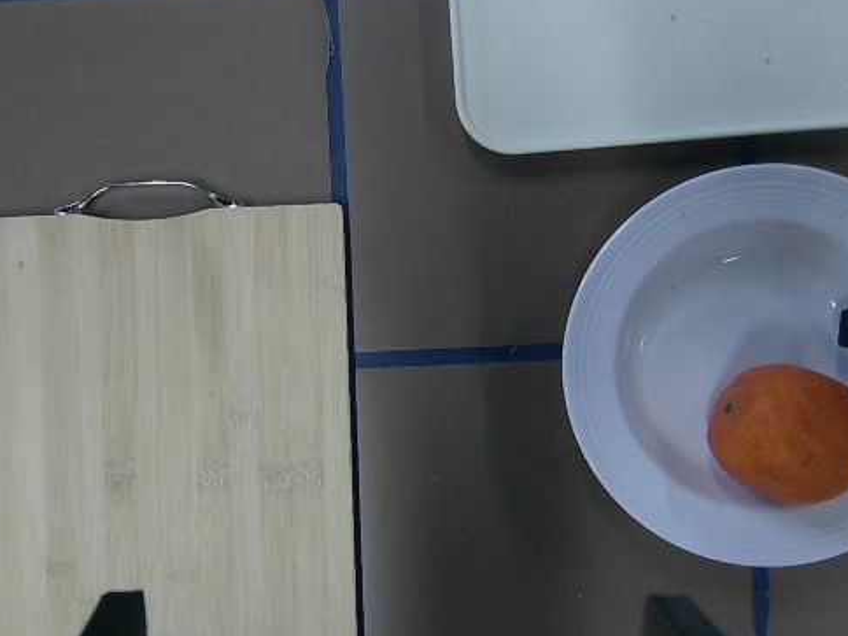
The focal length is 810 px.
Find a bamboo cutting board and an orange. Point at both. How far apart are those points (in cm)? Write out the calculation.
Bamboo cutting board: pixel (148, 468), depth ≈ 50.4 cm
Orange: pixel (792, 435), depth ≈ 44.1 cm
Difference across the image ≈ 36.6 cm
Depth difference = 50.4 - 44.1 = 6.3 cm
Distance = sqrt(difference across the image^2 + depth difference^2) = sqrt(36.6^2 + 6.3^2) = 37.1 cm
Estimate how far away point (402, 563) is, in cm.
49.9
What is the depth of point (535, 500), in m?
0.493
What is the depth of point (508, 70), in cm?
48.5
